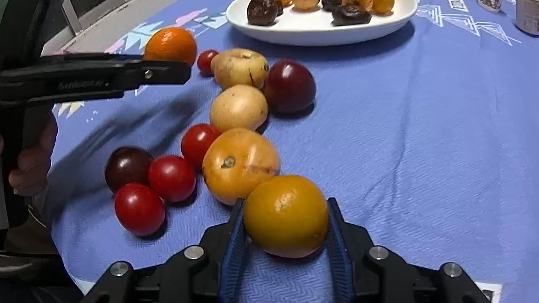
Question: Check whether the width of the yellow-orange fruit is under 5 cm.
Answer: yes

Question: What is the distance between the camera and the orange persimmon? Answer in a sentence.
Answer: I'd say 12.8 cm.

